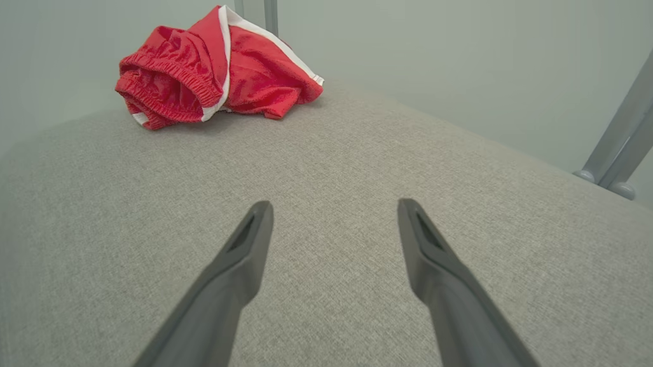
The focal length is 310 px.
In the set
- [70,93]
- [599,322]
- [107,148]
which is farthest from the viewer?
[70,93]

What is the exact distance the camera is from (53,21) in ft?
2.270

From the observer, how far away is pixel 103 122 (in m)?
0.393

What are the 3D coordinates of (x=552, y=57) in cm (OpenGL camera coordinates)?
(39.4, 22.0, -53.9)

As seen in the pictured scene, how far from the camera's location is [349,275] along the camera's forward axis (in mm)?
205

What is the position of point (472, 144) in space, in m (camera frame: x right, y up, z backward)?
(0.169, 0.045, -0.364)

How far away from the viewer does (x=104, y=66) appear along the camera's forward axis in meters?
0.800

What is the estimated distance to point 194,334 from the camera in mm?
63

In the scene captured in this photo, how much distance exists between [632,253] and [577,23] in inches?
17.64

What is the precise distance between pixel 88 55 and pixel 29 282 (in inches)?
30.43

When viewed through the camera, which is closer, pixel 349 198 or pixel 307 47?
pixel 349 198

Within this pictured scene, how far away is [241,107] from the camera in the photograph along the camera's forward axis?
383 mm

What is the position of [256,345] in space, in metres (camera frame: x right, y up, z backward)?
(-0.039, -0.091, -0.174)

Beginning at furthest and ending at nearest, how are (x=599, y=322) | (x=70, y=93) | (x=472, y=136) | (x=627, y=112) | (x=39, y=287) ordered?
(x=70, y=93), (x=627, y=112), (x=472, y=136), (x=39, y=287), (x=599, y=322)

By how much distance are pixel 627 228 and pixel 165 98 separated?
1.512 feet

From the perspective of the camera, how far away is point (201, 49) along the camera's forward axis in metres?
0.335

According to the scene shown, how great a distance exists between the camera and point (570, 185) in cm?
30.4

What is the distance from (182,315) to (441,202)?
235mm

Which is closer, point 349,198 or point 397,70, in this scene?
point 349,198

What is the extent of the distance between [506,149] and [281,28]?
90.7 cm

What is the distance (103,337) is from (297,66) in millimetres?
340

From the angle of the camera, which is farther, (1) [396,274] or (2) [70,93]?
(2) [70,93]

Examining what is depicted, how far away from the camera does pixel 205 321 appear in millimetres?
66
